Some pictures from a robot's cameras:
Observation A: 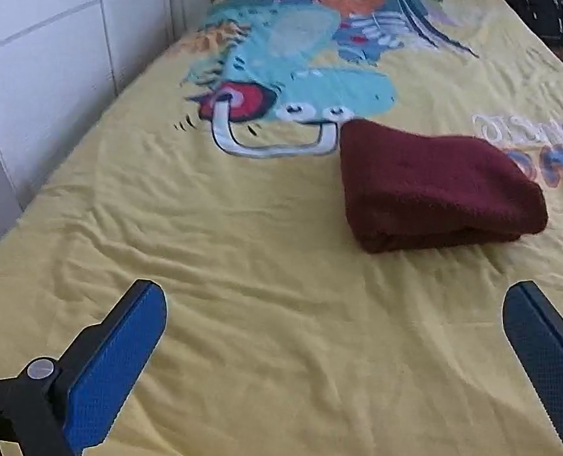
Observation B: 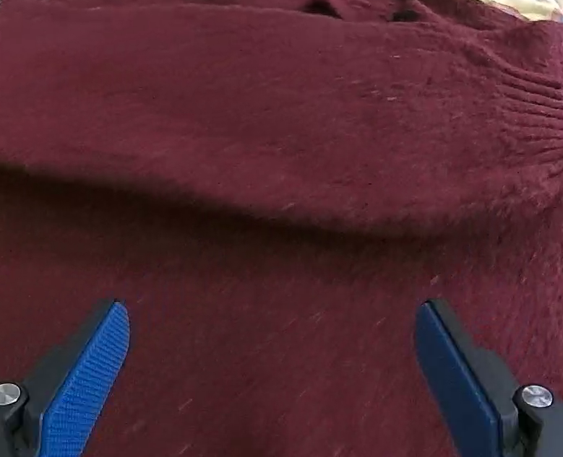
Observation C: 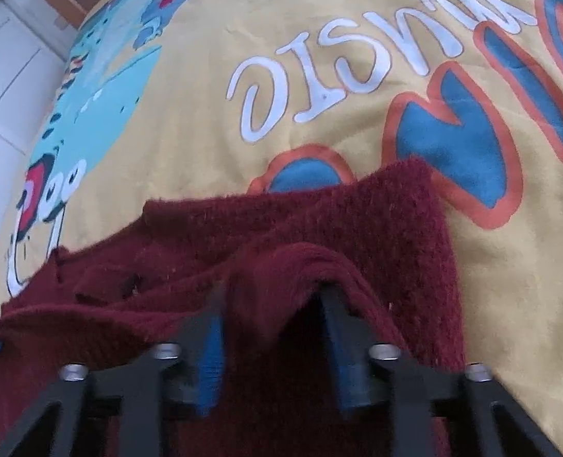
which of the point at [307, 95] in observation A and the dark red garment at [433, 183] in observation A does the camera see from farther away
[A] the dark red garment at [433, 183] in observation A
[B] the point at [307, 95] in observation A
B
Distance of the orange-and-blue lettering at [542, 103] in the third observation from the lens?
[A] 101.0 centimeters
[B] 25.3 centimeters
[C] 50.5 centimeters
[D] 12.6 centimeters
D
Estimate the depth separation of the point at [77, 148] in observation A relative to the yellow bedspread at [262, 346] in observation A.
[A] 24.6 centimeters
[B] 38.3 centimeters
B
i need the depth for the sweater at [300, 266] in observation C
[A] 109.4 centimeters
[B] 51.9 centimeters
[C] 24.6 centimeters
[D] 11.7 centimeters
D
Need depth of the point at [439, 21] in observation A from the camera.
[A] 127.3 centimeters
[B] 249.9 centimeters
A
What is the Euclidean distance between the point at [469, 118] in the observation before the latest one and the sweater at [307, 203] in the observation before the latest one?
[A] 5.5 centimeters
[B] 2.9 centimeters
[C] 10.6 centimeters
C
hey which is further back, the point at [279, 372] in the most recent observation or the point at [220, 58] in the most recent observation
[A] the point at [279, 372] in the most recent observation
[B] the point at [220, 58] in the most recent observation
B
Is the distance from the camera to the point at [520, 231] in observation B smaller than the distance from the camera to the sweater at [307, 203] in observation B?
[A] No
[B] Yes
A
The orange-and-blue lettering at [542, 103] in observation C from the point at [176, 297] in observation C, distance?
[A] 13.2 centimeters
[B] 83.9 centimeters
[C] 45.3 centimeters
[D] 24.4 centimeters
D
